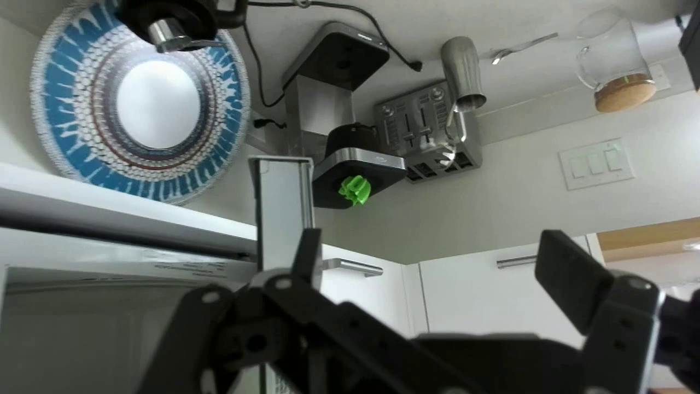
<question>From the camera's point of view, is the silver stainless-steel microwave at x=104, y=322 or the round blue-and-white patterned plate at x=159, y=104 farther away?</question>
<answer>the round blue-and-white patterned plate</answer>
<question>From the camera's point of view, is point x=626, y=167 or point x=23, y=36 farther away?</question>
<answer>point x=626, y=167</answer>
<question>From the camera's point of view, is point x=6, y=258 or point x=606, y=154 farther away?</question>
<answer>point x=606, y=154</answer>
